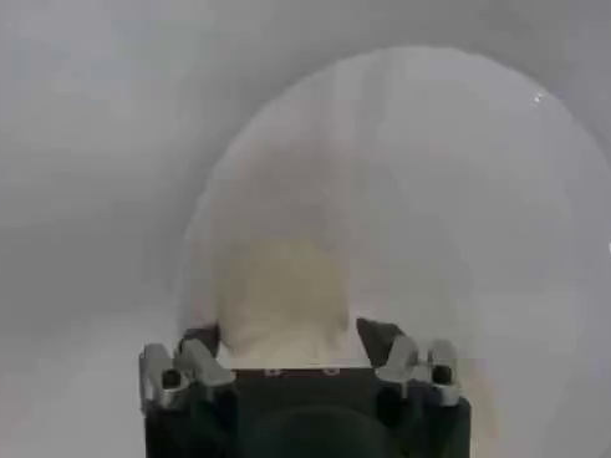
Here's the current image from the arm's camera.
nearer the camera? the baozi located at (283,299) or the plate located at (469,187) The baozi is closest.
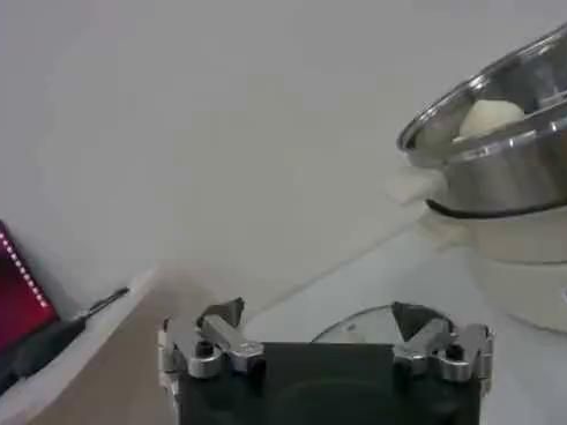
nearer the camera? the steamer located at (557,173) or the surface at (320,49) The steamer located at (557,173) is closest.
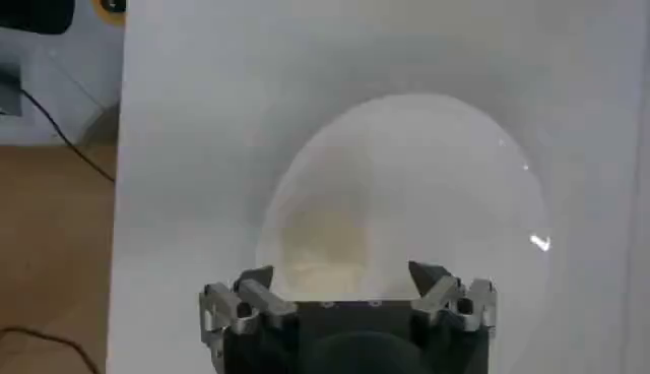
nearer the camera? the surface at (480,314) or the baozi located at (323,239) The surface at (480,314) is closest.
